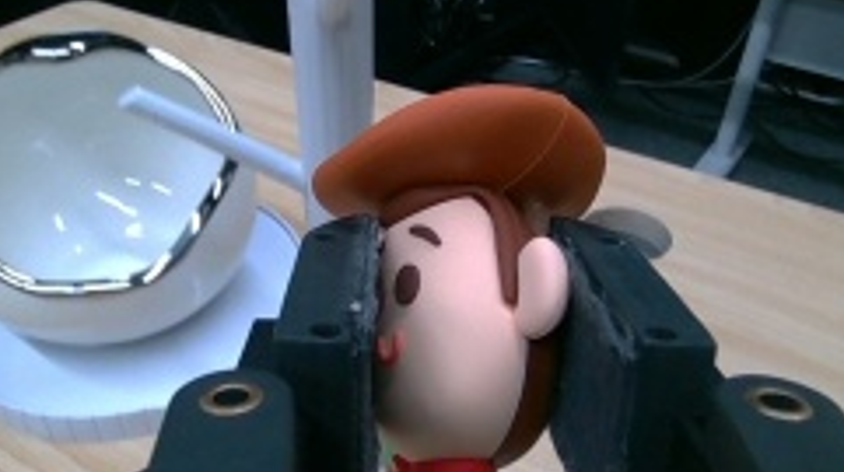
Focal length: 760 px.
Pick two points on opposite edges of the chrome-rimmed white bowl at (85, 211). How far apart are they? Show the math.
Real span ≈ 12.7 cm
Edges: (36, 39), (136, 337)
Span in the image = √((136 - 36)² + (337 - 39)²) = 314 px
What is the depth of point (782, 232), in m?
0.421
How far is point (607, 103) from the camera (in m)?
1.916
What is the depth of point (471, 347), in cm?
9.2
